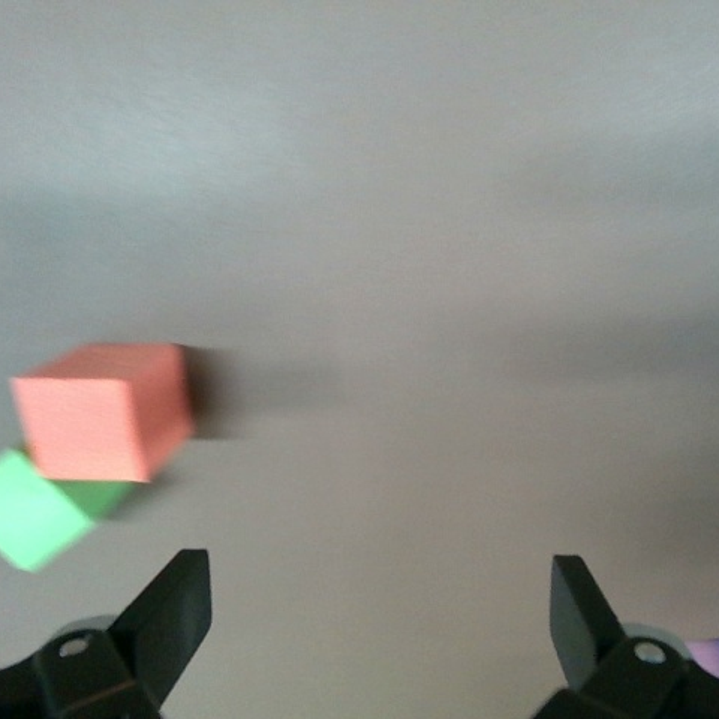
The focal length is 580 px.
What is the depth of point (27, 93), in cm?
30.8
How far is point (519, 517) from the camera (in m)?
0.381
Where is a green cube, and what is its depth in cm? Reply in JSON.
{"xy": [18, 511], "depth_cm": 32.9}
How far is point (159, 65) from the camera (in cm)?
30.0
